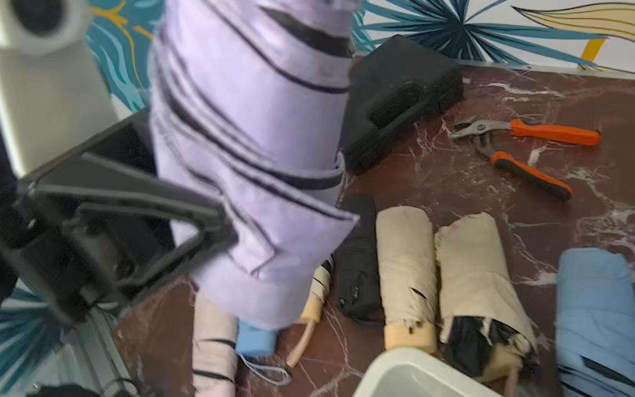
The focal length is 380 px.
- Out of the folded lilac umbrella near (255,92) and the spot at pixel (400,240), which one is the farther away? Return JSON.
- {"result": "spot at pixel (400,240)"}
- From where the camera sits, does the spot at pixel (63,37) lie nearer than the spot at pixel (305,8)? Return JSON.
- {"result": false}
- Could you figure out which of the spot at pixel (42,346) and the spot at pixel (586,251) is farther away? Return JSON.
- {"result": "spot at pixel (42,346)"}
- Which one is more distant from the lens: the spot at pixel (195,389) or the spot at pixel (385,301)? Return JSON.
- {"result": "spot at pixel (195,389)"}
